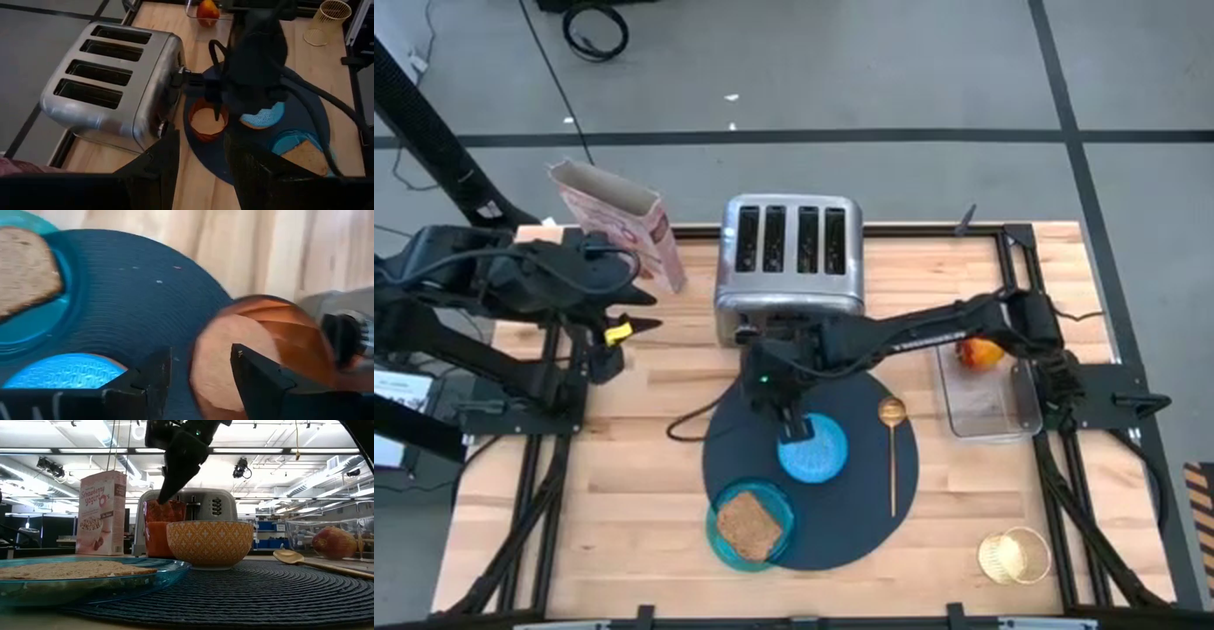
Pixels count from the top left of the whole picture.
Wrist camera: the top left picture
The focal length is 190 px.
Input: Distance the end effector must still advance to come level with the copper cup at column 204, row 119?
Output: Looking down the gripper's axis, the fingertips are behind the copper cup at column 204, row 119 by 307 mm.
